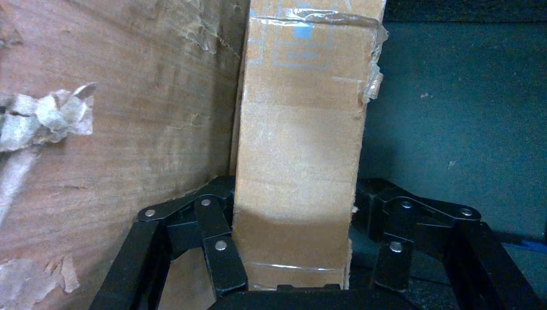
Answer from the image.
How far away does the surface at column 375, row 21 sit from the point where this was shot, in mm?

about 117 mm

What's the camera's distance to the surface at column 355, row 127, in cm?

about 12.3 cm

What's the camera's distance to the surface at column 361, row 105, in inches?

about 4.8 in

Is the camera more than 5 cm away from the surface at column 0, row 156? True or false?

true

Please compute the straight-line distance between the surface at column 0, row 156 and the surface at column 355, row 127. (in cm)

about 12.2 cm

